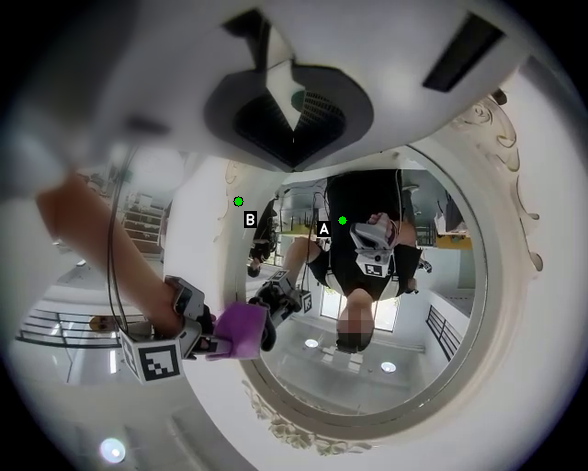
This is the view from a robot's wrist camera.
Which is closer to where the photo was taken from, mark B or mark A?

For mark B versus mark A, closer to the camera is mark B.

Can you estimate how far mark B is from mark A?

The distance from mark A to mark B is 49.3 cm.

